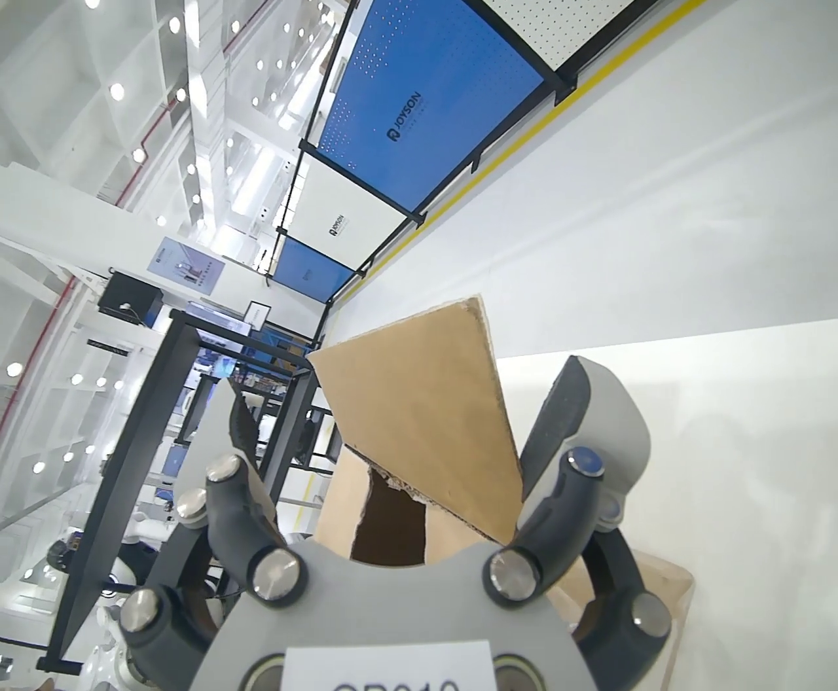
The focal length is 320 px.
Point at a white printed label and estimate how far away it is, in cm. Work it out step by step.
Location: (435, 665)
Opposite edges: (284, 666), (493, 666)
Span in the image = 493 - 284 = 209 px
Actual span: about 3.2 cm
Distance = focal length * actual span / span in the image = 320 * 3.2 / 209 = 4.9 cm
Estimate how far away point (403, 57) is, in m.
1.63
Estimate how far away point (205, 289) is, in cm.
348.2
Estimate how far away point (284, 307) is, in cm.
369.9
